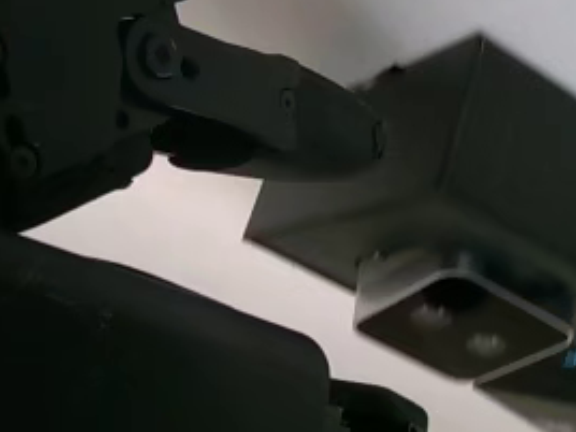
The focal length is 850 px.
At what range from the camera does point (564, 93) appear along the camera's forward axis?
0.185 meters

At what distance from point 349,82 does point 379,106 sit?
0.060 ft

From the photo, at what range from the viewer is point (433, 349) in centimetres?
22.9

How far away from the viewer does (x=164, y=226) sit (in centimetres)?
42.1

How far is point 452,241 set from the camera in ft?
0.612

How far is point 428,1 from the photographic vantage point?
173 millimetres

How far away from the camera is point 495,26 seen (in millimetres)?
174

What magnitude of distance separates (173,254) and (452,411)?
11.13 inches

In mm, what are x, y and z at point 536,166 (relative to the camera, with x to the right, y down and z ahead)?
(52, -11, 178)

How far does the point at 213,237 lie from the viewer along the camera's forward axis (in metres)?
0.407

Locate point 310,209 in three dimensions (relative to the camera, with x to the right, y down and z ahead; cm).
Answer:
(0.5, -0.2, 21.0)

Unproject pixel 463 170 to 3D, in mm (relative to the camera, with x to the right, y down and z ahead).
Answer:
(34, -9, 168)

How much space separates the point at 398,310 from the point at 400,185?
46 mm

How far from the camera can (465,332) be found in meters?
0.216

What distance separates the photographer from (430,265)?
7.66 inches
